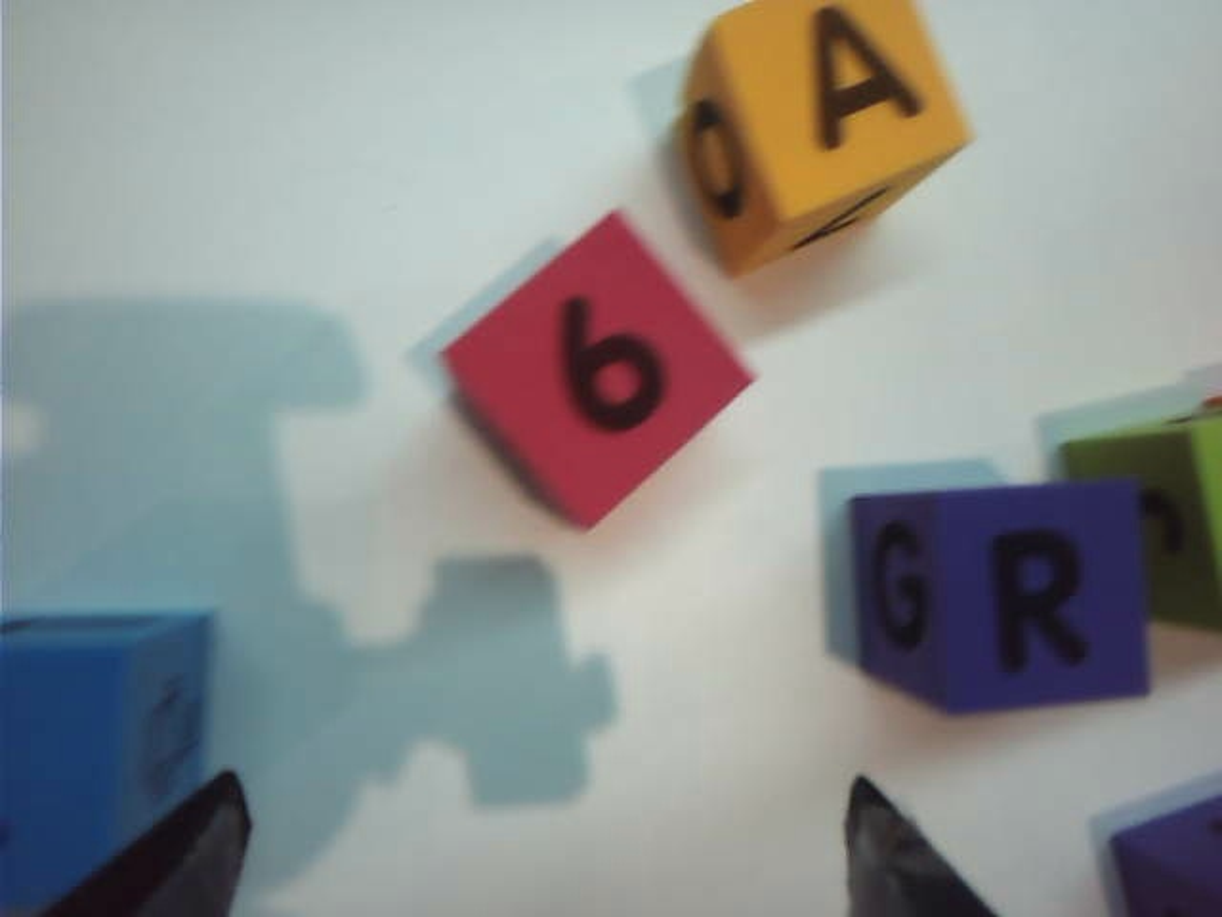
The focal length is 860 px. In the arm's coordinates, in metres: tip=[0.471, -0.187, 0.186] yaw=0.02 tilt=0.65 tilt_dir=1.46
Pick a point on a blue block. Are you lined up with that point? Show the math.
Blue block: pixel (98, 736)
Where the gripper would land if lowered vertically: (536, 670)
Error right in the picture: about -0.085 m
Error up in the picture: about -0.008 m
Picture right, in the arm's axes = (cos(yaw), sin(yaw)) = (cos(0.02), sin(0.02)) = (1.000, 0.020)
Picture up, in the arm's axes = (-sin(yaw), cos(yaw)) = (-0.020, 1.000)
Move = error right * picture right + error up * picture up = -0.085 * (1.000, 0.020) + (-0.008) * (-0.020, 1.000) = (-0.085, -0.010) m
Goal = tip + move = (0.471, -0.187) + (-0.085, -0.010) = (0.386, -0.197) m
Length of the move = sqrt((-0.085)^2 + (-0.010)^2) = 0.086 m
Lined up (within 0.02 m)? 0.086 >= 0.02, so no
